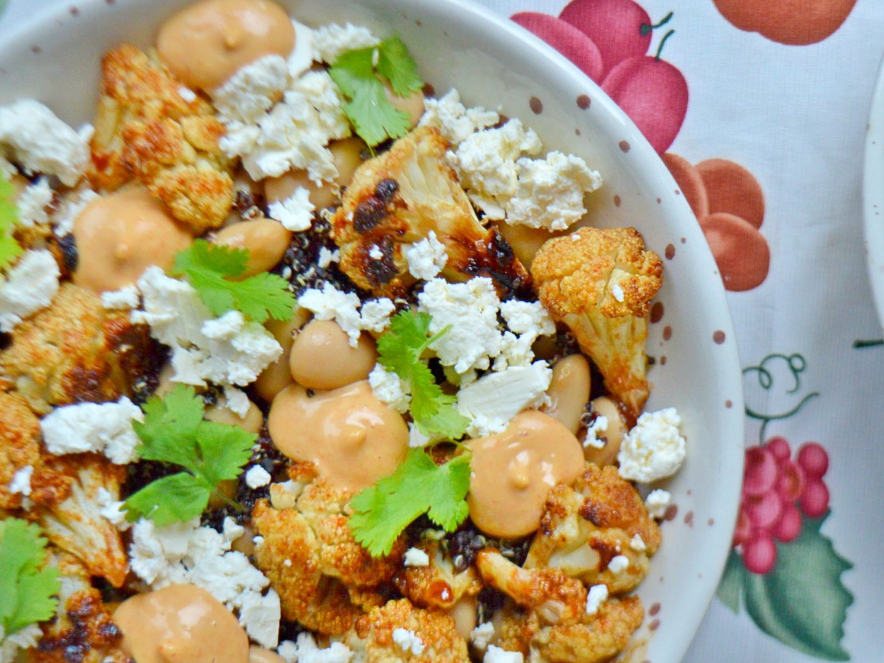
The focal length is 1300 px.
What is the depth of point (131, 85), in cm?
29.1
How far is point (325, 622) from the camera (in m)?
0.30
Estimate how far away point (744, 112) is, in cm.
34.0
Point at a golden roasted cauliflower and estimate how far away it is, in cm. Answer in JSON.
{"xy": [604, 302], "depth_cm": 29.4}
